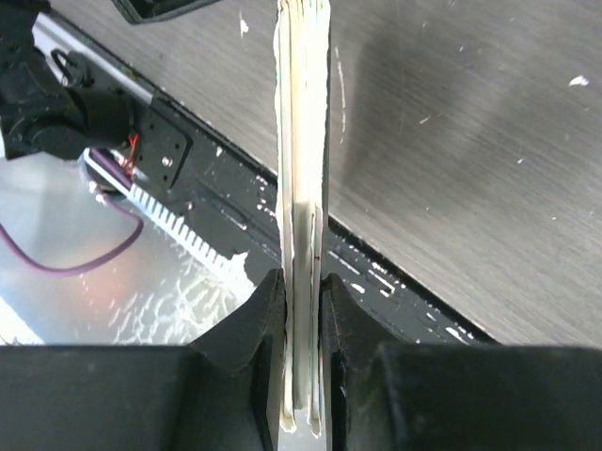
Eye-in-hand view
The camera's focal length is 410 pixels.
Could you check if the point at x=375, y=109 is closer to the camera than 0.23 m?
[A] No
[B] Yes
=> A
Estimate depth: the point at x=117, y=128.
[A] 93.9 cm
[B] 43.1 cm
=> B
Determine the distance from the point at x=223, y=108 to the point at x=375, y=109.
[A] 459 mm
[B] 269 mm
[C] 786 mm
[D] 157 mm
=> D
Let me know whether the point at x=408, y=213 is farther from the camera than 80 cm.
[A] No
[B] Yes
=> A
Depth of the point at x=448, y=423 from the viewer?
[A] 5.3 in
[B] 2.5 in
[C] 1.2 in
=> C
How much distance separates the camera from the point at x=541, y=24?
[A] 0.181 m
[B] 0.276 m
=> B
